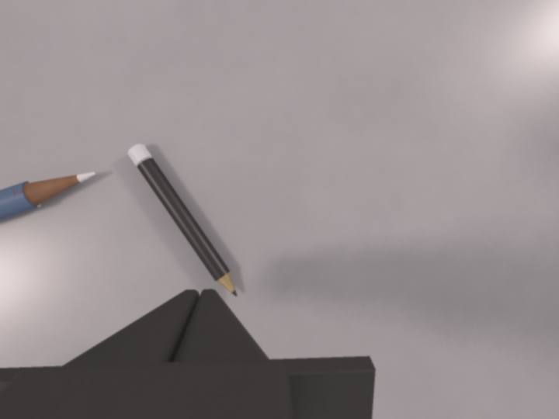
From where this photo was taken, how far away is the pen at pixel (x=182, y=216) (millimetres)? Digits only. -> 177
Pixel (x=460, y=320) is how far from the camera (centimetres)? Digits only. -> 19.3
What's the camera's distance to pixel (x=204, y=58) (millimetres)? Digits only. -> 189
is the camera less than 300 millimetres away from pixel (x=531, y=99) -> Yes.
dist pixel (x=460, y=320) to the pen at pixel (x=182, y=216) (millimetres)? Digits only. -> 161
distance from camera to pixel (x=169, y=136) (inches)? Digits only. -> 7.3
